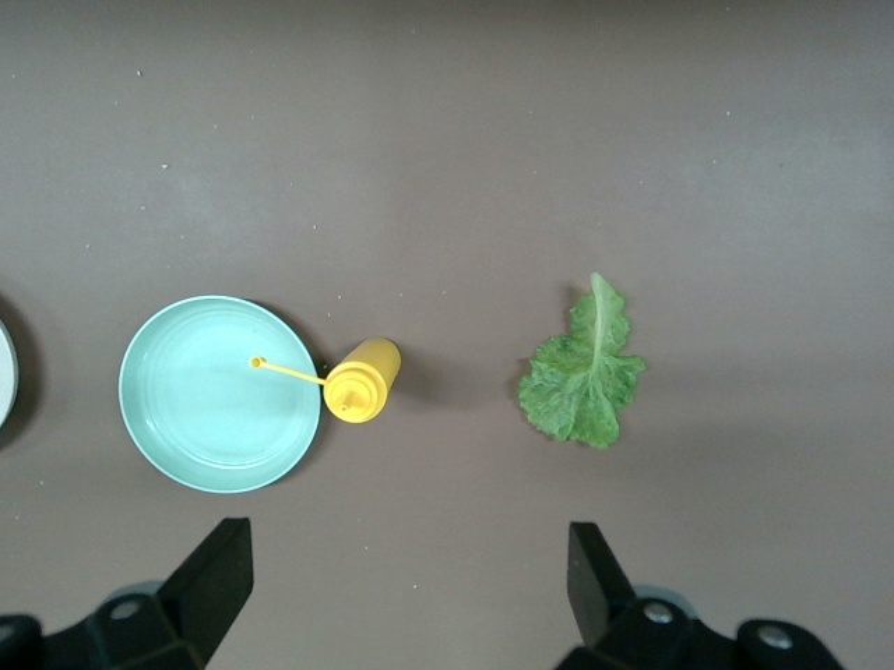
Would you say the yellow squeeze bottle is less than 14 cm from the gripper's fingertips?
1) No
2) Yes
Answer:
1
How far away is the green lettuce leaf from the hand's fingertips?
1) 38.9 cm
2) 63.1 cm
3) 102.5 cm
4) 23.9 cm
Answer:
1
